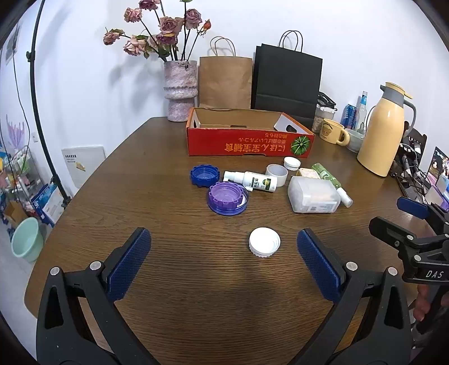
Operator: Planning a pinch grasp on the purple lid at pixel column 226, row 196: how wide is it (cm)? No need to be exact.
Robot: I'd put it at 7 centimeters.
Operator: ok so the purple lid at pixel column 226, row 196 and the white cap at pixel column 264, row 241, which one is further away from the camera in this shot
Robot: That would be the purple lid.
Operator: Out of the wooden table at pixel column 168, row 269 and the white spray bottle at pixel column 252, row 180, which is closer in?
Robot: The wooden table is the nearer one.
Operator: What's the depth to the open red cardboard box at pixel column 247, row 143 (cm)? No need to be exact.
Robot: 40 centimeters from the camera.
Operator: Could you work out the distance between the white cap at pixel column 264, row 241 and the white spray bottle at pixel column 252, row 180 (cm)? No need to be exact.
Robot: approx 12 centimeters
